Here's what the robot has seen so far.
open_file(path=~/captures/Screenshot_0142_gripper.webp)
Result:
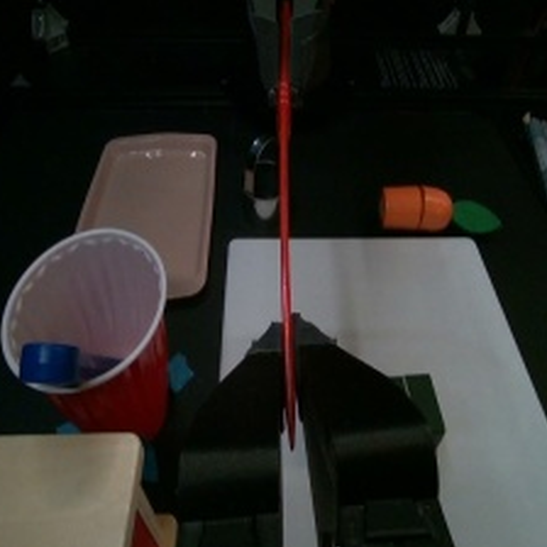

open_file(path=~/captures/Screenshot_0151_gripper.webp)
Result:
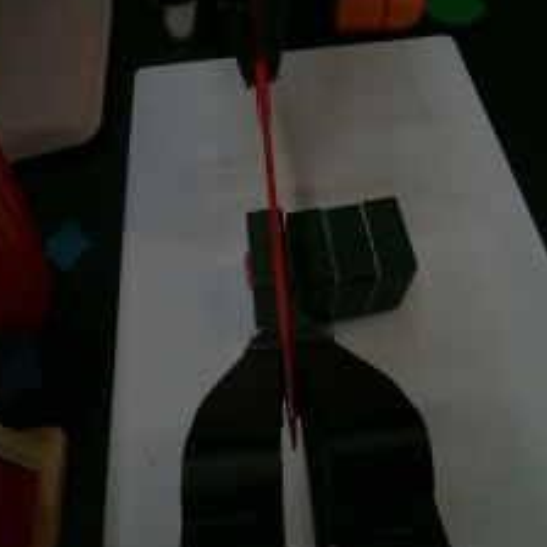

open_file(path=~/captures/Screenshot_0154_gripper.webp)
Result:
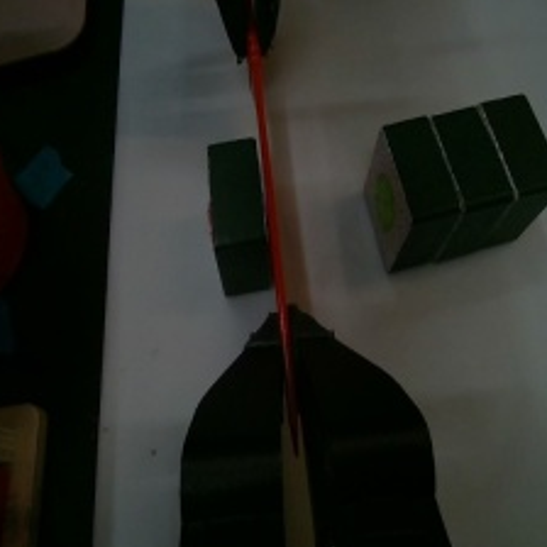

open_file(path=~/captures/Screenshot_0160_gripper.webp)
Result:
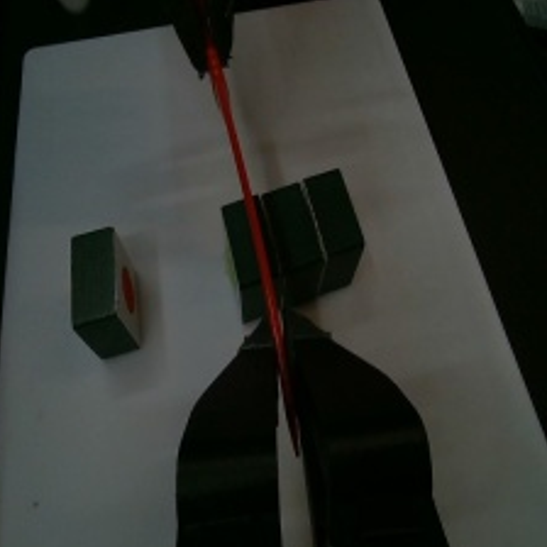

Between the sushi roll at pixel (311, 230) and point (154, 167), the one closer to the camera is the sushi roll at pixel (311, 230).
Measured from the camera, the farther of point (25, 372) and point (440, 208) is point (440, 208).
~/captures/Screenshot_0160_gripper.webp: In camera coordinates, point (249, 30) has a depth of 28.6 centimeters.
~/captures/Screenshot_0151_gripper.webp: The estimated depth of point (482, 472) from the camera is 19.7 centimeters.
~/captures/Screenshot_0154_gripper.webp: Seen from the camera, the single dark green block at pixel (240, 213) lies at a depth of 14.7 centimeters.
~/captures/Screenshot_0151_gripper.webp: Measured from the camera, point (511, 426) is 20.6 centimeters away.
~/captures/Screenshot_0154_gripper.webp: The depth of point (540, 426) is 16.0 centimeters.
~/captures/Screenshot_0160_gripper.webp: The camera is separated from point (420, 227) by 23.2 centimeters.
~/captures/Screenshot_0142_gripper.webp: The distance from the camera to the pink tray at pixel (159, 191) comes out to 50.0 centimeters.
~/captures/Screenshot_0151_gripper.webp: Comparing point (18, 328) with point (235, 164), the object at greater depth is point (235, 164).
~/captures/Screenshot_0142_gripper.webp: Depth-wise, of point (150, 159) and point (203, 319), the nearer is point (203, 319).
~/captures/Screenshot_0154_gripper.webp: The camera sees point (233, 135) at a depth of 20.6 centimeters.
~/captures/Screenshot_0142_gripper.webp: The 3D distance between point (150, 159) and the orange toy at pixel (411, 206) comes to 35.8 centimeters.
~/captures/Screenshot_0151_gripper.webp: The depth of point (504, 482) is 19.6 centimeters.
